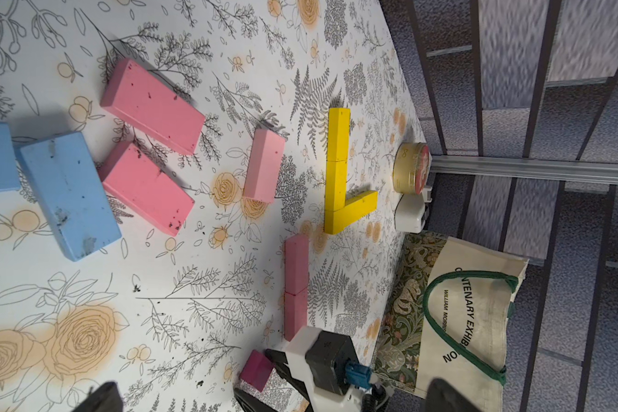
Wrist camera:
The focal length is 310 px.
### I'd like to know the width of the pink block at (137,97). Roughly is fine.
Roughly 3cm

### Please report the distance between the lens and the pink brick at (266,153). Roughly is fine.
Roughly 28cm

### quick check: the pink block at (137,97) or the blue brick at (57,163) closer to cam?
The blue brick

